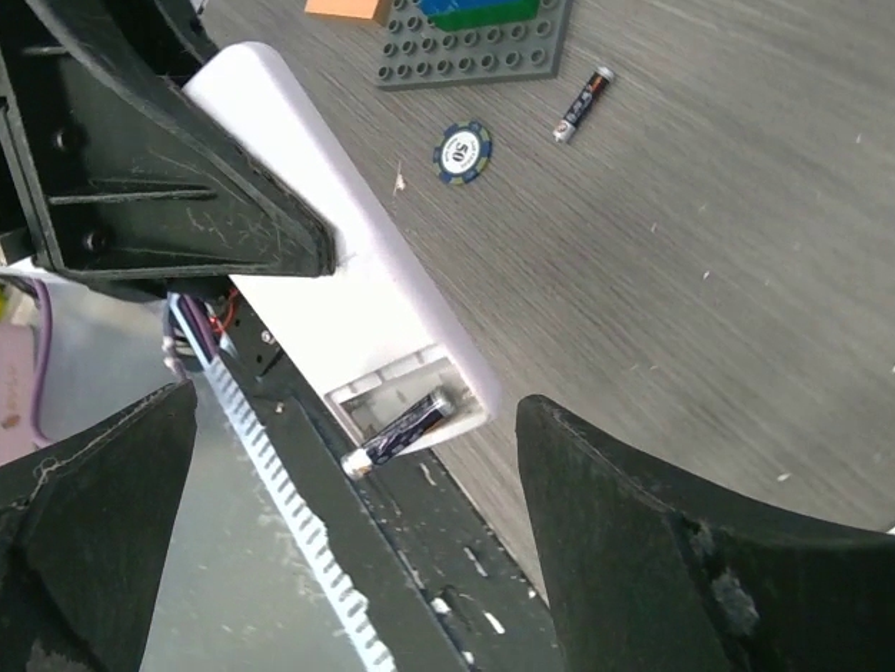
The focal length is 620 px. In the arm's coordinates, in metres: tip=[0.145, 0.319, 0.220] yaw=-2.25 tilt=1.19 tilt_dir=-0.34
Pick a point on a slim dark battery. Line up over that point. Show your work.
Slim dark battery: at (604, 75)
Spot straight below the gripper: (465, 410)
Gap right in the image ≈ 0.007 m
Gap up in the image ≈ 0.181 m
Image right, in the arm's axes = (cos(yaw), sin(yaw)) = (cos(-2.25), sin(-2.25)) = (-0.628, -0.778)
Image up, in the arm's axes = (-sin(yaw), cos(yaw)) = (0.778, -0.628)
Move = gap right · image right + gap up · image up = 0.007 · (-0.628, -0.778) + 0.181 · (0.778, -0.628) = (0.136, -0.119) m
New position = tip + move = (0.145, 0.319) + (0.136, -0.119) = (0.281, 0.200) m
Distance to move = √(0.136² + (-0.119)²) = 0.181 m
Lined up already (within 0.02 m)? 0.181 ≥ 0.02, so no
